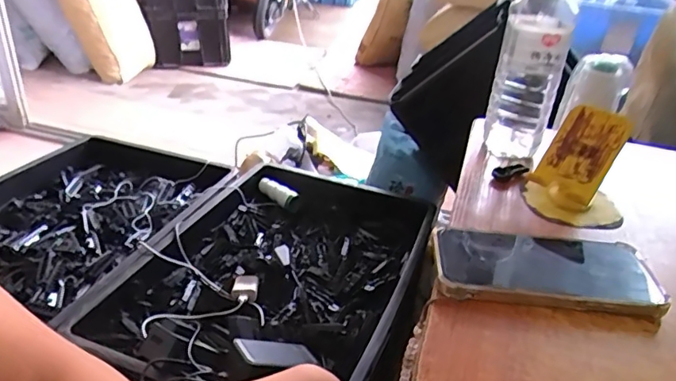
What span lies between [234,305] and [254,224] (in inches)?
9.41

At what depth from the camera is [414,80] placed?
3.571 feet

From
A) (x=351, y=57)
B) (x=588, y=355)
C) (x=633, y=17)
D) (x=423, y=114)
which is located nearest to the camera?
(x=588, y=355)

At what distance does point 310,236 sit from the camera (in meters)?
1.03

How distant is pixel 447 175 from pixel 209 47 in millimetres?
1969

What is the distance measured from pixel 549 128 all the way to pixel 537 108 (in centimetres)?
14.4

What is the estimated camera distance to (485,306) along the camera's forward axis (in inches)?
15.16

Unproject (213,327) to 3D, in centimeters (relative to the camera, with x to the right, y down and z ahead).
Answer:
(-19.1, 21.0, 80.1)

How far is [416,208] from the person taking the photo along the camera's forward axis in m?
1.06

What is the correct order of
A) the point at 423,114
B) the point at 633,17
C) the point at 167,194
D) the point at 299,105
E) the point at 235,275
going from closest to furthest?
the point at 235,275
the point at 423,114
the point at 167,194
the point at 633,17
the point at 299,105

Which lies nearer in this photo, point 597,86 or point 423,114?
point 597,86

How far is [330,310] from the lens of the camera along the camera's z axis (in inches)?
33.65

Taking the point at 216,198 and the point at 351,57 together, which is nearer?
the point at 216,198

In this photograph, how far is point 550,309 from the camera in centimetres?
38.5

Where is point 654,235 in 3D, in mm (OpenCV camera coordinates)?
(413, 58, 680)

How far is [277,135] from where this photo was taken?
1387mm

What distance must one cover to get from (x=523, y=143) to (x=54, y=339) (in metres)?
0.52

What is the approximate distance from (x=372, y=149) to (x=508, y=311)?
114.5 cm

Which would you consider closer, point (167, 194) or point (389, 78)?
point (167, 194)

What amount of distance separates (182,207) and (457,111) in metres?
0.57

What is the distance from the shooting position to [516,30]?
559 mm

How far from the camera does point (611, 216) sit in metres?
0.51

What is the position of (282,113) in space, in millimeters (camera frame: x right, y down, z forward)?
(-249, -340, 2317)
